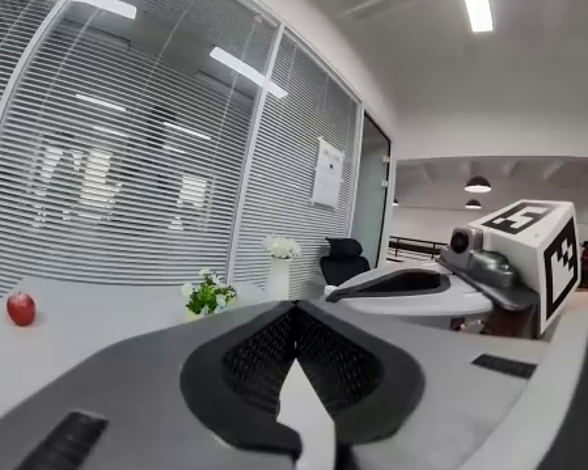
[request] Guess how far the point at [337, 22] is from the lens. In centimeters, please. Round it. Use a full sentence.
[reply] From the lens, the point at [337, 22] is about 129cm away.
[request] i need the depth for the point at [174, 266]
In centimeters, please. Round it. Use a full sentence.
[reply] From the viewpoint of this photo, the point at [174, 266] is 83cm away.
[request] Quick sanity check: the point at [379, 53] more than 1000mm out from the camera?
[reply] Yes
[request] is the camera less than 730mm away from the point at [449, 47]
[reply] No
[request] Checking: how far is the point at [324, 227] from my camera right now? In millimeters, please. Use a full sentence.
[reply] From the lens, the point at [324, 227] is about 1530mm away.
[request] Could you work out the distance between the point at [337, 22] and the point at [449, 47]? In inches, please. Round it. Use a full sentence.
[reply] The estimated distance from the point at [449, 47] to the point at [337, 22] is 66in.
